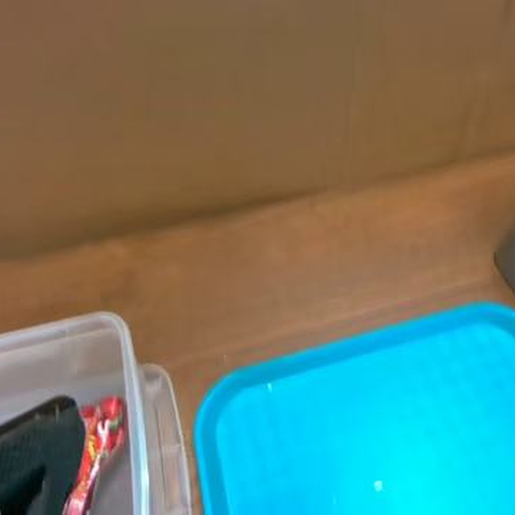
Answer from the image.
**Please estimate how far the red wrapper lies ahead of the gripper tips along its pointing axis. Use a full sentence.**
Measured along the approach axis, the fingertips are short of the red wrapper by 17.4 centimetres.

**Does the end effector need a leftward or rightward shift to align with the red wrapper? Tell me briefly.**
Measured against the claw, the red wrapper lies left.

